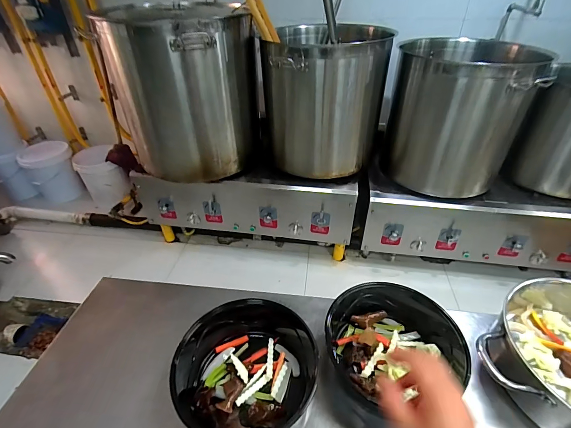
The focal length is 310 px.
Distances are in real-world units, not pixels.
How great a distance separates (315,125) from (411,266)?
3.603 ft

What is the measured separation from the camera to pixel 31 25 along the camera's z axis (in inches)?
81.60

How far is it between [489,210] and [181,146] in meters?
1.671

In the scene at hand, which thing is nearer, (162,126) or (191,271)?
(162,126)

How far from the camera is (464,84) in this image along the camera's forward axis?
4.652 feet

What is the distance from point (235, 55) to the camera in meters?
1.464

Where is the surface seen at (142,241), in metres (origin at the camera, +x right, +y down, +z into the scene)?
(-1.043, 0.198, 2.271)

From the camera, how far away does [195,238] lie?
2.285m

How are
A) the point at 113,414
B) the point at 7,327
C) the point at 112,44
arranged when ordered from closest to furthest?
1. the point at 113,414
2. the point at 112,44
3. the point at 7,327

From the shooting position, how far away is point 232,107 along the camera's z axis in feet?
5.297

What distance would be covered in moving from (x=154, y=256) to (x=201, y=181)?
2.778ft

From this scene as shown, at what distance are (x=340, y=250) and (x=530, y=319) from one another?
1.306 meters

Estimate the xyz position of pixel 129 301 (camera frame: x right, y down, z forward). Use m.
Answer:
(-0.364, 0.204, 0.727)

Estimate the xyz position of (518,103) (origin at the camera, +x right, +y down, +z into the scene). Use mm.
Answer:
(1050, -498, 1406)

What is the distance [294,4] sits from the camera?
1.901 meters

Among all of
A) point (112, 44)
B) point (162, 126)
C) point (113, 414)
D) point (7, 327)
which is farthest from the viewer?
point (7, 327)

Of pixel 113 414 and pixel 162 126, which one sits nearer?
pixel 113 414

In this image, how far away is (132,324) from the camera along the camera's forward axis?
69.6cm

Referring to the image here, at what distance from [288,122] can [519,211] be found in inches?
54.23

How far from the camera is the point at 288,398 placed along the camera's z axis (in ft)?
1.816

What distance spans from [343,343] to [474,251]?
1.451 m

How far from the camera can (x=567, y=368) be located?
572 mm

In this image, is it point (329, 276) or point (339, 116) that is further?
point (329, 276)
